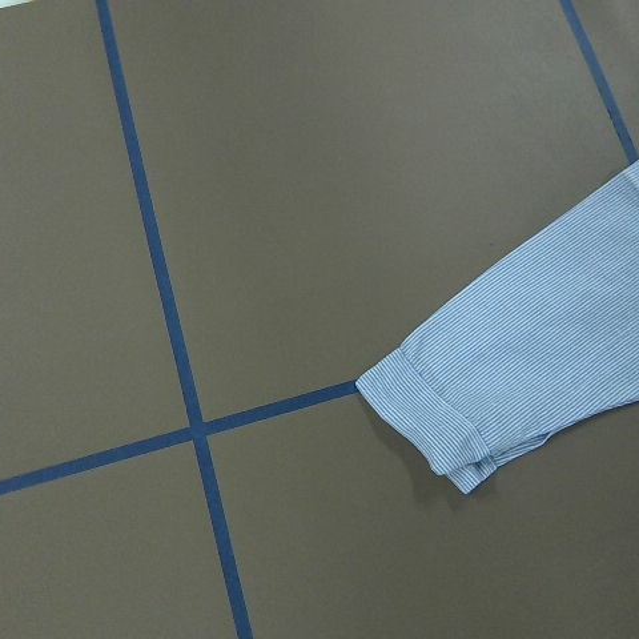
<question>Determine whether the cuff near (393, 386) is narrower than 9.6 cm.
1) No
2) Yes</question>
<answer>2</answer>
